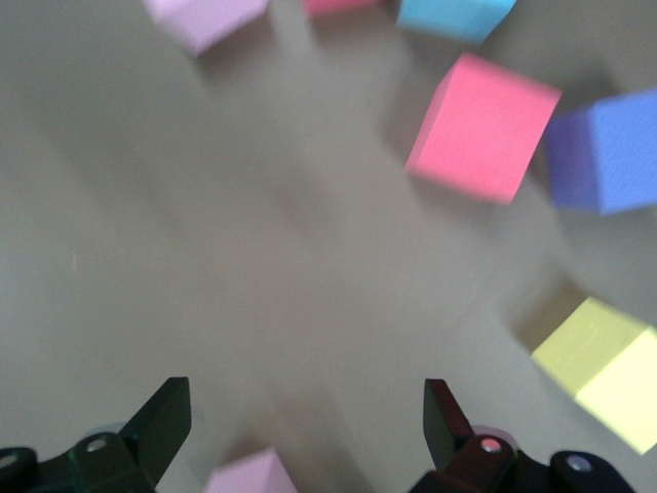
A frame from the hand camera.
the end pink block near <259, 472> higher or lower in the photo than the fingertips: lower
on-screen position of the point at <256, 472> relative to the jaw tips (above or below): below
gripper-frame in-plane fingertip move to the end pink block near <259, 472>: left 4.8 centimetres and down 12.7 centimetres
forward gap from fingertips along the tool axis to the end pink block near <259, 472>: 13.9 centimetres
